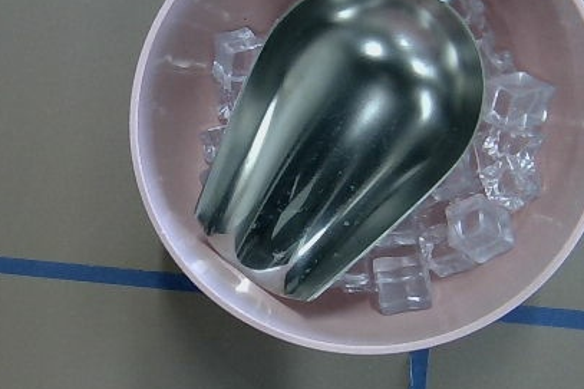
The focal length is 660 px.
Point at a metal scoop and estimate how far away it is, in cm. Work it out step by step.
Pixel: (358, 108)
Edge pixels: (272, 28), (474, 129)
Size in pixels = sqrt((474 - 272)**2 + (129 - 28)**2) = 226 px
Real size ~ 9.7 cm
Depth = focal length * real size / size in pixels = 660 * 9.7 / 226 = 28.3 cm
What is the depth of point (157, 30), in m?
0.30
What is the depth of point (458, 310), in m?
0.29
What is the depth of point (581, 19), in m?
0.28
